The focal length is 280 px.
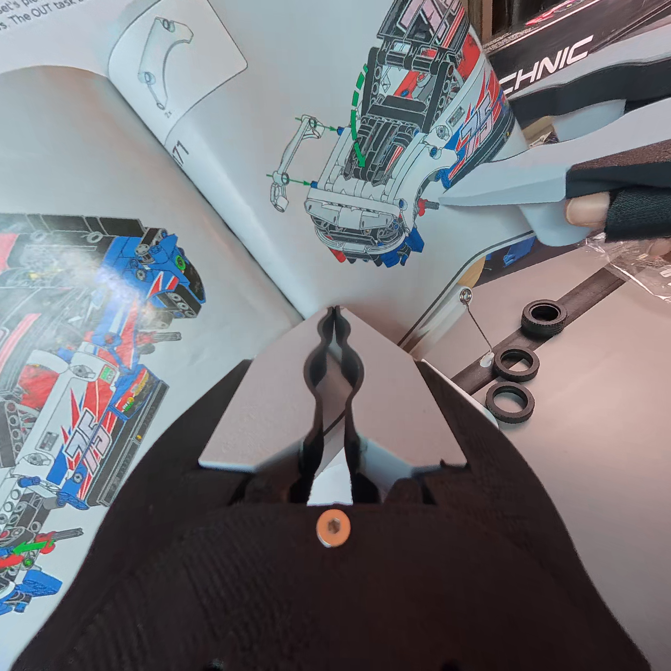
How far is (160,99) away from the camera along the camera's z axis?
0.382 ft

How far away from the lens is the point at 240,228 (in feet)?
0.44

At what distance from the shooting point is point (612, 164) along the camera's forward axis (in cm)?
10.7

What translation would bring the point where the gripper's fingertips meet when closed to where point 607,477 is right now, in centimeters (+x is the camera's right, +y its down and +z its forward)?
(22.7, 13.3, 8.3)

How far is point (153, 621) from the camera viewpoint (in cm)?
4.0

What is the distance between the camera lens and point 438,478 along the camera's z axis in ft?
0.20

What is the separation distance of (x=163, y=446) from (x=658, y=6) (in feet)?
1.52

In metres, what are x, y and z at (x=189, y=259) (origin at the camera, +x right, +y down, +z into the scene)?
(-0.066, -0.034, 0.128)

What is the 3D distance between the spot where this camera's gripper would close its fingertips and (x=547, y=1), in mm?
392

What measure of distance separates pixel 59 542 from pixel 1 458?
0.04 meters

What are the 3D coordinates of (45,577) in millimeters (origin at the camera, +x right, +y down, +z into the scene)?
(-126, 105, 122)

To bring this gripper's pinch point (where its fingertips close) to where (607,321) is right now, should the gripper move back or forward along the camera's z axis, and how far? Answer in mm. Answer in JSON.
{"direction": "forward", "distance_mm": 167}

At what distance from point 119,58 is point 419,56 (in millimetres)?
135

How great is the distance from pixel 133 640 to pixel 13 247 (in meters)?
0.14

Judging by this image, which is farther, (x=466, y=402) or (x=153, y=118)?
(x=153, y=118)

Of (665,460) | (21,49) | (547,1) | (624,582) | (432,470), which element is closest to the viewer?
(432,470)

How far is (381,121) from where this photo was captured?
0.14 m

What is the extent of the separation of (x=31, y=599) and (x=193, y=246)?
16.9 centimetres

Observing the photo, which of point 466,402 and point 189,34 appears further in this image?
point 189,34

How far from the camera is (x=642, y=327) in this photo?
0.990ft

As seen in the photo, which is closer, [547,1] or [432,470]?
[432,470]

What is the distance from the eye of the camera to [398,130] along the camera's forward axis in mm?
148

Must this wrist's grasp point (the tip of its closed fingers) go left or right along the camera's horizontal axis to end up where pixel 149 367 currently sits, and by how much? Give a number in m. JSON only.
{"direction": "left", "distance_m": 0.084}

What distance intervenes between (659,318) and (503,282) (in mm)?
160

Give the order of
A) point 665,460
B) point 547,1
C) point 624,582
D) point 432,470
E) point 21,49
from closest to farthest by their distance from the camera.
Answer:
point 432,470, point 21,49, point 624,582, point 665,460, point 547,1

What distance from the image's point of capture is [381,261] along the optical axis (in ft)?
0.53

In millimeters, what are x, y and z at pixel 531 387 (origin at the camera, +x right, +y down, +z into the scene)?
(210, 55, 303)
